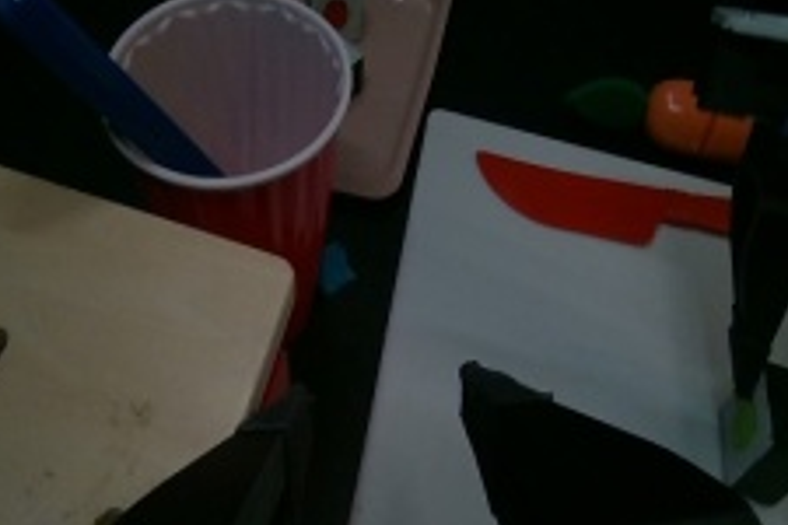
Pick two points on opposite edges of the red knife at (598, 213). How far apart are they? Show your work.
True size ≈ 3.2 cm
Edges: (595, 232), (605, 181)
Size in the image = √((605 − 595)² + (232 − 181)²) = 52 px
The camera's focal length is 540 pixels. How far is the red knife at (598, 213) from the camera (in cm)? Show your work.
Depth = focal length × true size ÷ size in the image = 540 × 3.2 ÷ 52 = 33.2 cm
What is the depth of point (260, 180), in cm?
17.7
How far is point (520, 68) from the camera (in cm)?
38.9
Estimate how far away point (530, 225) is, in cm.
31.1
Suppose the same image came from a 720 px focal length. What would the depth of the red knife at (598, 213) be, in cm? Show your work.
Depth = focal length × true size ÷ size in the image = 720 × 3.2 ÷ 52 = 44.3 cm
